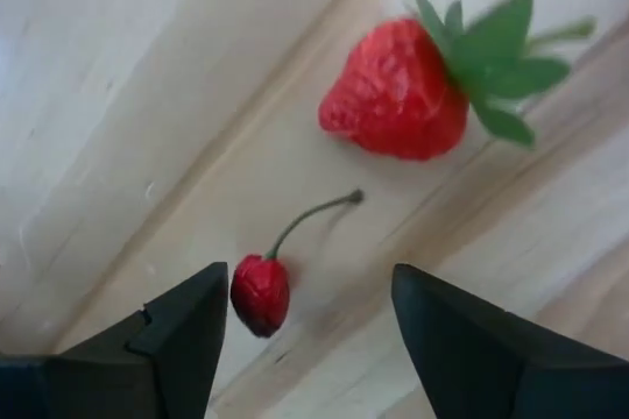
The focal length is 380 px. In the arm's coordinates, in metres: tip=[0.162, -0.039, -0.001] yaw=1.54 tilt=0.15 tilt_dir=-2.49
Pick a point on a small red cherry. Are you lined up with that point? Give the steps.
Small red cherry: pixel (260, 293)
Where the gripper would land: (311, 269)
Error right in the image ≈ -0.014 m
Error up in the image ≈ 0.001 m
Image right, in the arm's axes = (cos(yaw), sin(yaw)) = (cos(1.54), sin(1.54)) = (0.031, 1.000)
Image up, in the arm's axes = (-sin(yaw), cos(yaw)) = (-1.000, 0.031)
Move = error right × image right + error up × image up = -0.014 × (0.031, 1.000) + 0.001 × (-1.000, 0.031) = (-0.001, -0.014) m
Target = tip + move = (0.162, -0.039) + (-0.001, -0.014) = (0.161, -0.053) m
Distance to move = √((-0.001)² + (-0.014)²) = 0.014 m
Lined up (within 0.02 m)? 0.014 < 0.02, so yes
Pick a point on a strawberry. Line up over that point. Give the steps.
Strawberry: pixel (402, 87)
Where the gripper would land: (311, 269)
Error right in the image ≈ 0.017 m
Error up in the image ≈ 0.052 m
Image right, in the arm's axes = (cos(yaw), sin(yaw)) = (cos(1.54), sin(1.54)) = (0.031, 1.000)
Image up, in the arm's axes = (-sin(yaw), cos(yaw)) = (-1.000, 0.031)
Move = error right × image right + error up × image up = 0.017 × (0.031, 1.000) + 0.052 × (-1.000, 0.031) = (-0.051, 0.019) m
Target = tip + move = (0.162, -0.039) + (-0.051, 0.019) = (0.111, -0.020) m
Distance to move = √((-0.051)² + 0.019²) = 0.054 m
Lined up to begin with (within 0.02 m)? 0.054 ≥ 0.02, so no
